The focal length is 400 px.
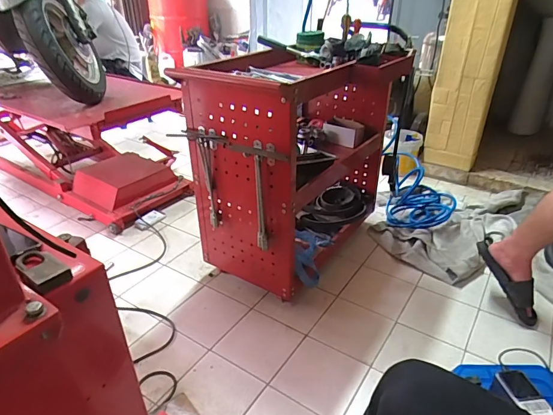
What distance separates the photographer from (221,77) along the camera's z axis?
96.8 cm

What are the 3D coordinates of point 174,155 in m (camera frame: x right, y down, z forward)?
(-0.581, -0.295, 2.256)

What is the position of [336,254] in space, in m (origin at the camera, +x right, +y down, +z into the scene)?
(0.225, 0.177, 1.496)

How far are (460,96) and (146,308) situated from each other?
6.180 ft

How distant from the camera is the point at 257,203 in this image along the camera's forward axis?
1.119 metres

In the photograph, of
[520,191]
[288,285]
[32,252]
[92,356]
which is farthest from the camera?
[520,191]

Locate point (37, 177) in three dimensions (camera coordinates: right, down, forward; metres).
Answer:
(-1.290, -0.160, 2.144)

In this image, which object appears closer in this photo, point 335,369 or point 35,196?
point 335,369

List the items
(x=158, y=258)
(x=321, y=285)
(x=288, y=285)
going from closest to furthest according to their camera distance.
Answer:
(x=288, y=285)
(x=321, y=285)
(x=158, y=258)

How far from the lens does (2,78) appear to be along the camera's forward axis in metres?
2.310

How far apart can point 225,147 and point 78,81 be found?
810 millimetres

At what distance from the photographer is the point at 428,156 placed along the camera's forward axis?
229.8 centimetres

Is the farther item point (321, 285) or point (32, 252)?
point (321, 285)

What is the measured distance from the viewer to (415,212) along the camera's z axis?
183.2 cm

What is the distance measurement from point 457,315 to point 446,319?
50mm

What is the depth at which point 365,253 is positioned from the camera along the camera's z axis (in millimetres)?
1566

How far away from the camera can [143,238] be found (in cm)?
168.2

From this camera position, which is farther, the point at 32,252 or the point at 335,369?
the point at 335,369

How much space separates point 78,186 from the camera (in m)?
1.889

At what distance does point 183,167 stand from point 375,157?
105.3 cm

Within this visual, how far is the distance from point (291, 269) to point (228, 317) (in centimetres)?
26.9

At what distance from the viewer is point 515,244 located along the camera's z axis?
1204mm

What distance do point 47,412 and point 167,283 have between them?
60.9cm
